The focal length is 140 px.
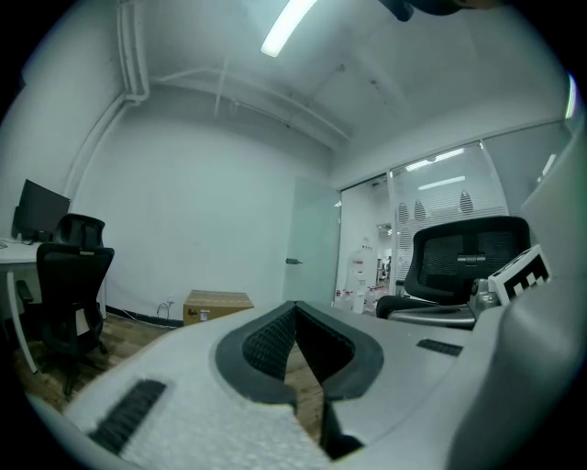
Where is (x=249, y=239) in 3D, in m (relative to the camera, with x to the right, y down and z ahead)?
(-0.576, 0.078, 1.770)

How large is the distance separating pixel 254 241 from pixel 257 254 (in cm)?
17.6

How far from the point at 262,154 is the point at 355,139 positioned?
173.5 cm

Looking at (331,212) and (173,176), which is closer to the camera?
(173,176)

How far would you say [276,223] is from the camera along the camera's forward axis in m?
1.964

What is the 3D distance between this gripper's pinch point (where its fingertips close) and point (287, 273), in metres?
1.896

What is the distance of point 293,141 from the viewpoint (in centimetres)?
229.3

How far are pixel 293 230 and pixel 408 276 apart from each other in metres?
1.757

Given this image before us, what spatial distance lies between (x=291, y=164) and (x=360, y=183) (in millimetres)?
1193

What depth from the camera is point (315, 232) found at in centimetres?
216.1

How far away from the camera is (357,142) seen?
2.147m

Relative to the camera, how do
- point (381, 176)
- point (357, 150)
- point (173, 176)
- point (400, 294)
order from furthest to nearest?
point (357, 150) > point (381, 176) > point (173, 176) > point (400, 294)

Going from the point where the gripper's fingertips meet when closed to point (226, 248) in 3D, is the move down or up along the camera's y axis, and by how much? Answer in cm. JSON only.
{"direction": "down", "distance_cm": 13.5}

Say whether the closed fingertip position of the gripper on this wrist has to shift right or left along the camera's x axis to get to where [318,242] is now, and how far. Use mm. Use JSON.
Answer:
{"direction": "right", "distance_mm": 387}

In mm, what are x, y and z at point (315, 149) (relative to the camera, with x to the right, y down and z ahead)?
(449, -1704, 2533)

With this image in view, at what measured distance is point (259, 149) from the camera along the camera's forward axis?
1938 millimetres

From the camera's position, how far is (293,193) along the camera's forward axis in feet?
7.044

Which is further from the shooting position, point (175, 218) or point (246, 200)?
point (246, 200)

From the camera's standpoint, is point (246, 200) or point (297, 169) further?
point (297, 169)

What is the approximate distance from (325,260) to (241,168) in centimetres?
187.3

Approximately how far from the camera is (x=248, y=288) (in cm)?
170.5

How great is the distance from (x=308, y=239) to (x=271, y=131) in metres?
1.959

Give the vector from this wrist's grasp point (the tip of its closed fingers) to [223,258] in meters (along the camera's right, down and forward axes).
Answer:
(-0.879, 0.259, 1.482)

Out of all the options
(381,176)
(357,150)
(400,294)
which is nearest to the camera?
(400,294)

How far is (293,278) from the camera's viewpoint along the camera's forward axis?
6.387ft

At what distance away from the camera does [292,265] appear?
77.38 inches

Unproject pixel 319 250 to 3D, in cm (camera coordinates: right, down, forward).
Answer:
(40.9, 26.8, 215.2)
